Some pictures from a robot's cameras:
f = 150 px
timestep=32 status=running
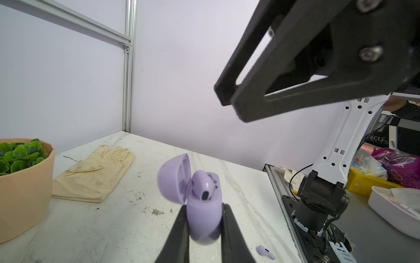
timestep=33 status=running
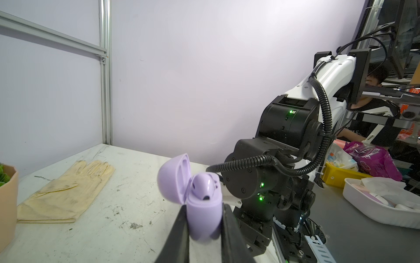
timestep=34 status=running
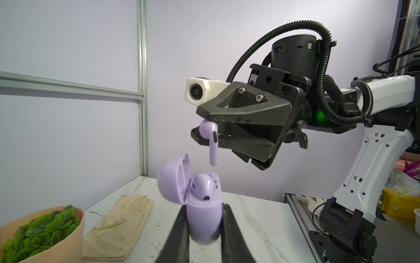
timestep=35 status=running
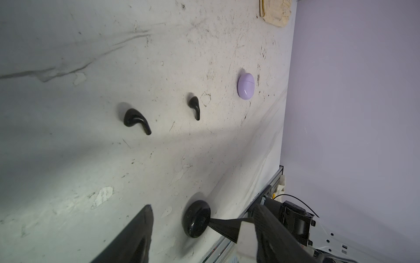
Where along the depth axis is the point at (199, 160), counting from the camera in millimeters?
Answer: Roughly 230 millimeters
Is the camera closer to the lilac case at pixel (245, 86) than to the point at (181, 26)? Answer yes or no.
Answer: No
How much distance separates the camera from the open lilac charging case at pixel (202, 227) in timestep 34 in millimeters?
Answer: Roughly 77 millimeters
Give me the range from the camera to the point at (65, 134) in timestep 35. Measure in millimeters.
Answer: Roughly 109 millimeters
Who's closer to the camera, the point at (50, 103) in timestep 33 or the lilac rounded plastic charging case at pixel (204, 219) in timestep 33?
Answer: The lilac rounded plastic charging case at pixel (204, 219) in timestep 33
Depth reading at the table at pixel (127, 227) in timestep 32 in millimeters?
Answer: Roughly 300 millimeters
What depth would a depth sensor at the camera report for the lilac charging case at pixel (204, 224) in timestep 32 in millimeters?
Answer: Roughly 77 millimeters
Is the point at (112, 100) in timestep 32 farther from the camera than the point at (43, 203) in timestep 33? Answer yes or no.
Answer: Yes
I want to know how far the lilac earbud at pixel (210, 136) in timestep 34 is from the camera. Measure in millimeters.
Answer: Roughly 107 millimeters
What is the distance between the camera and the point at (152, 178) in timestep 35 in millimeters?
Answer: Roughly 169 millimeters
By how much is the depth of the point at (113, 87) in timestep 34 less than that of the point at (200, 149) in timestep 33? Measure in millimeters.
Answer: 121 millimeters
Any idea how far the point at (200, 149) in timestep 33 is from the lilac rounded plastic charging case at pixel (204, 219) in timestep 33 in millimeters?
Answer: Roughly 655 millimeters
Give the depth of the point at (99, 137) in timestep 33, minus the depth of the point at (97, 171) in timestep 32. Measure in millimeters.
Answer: 302 millimeters
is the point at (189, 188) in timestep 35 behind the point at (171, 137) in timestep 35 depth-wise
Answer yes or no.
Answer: Yes
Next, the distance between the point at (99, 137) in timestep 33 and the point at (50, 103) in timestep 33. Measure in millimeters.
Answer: Roughly 259 millimeters
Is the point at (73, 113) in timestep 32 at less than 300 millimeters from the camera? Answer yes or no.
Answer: No
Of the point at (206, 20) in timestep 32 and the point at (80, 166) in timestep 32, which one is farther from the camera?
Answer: The point at (206, 20) in timestep 32
